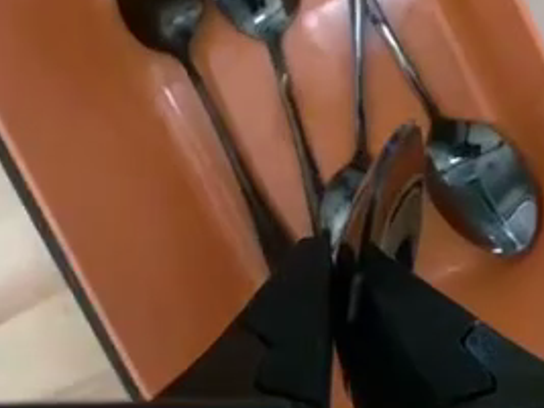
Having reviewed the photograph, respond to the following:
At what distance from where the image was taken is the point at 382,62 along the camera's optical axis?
0.32 metres

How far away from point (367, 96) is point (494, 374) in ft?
0.90

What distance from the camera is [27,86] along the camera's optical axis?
24.9 centimetres

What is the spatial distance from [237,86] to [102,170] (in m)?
0.09

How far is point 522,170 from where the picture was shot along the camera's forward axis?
0.29 meters

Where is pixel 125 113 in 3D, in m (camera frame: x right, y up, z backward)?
(-0.069, 0.043, -0.310)

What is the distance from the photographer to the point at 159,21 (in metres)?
0.32

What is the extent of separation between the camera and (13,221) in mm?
367

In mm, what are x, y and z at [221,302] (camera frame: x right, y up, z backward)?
(-24, -46, -315)

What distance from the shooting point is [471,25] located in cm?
30.3

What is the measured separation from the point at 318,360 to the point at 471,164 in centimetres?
23.8

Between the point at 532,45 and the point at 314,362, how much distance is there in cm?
21.8

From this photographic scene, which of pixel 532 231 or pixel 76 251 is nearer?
pixel 76 251

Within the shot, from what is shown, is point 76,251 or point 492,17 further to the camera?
point 492,17

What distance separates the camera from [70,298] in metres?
0.37

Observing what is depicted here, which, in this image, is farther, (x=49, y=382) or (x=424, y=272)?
(x=49, y=382)

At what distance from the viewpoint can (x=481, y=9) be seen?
0.28 metres
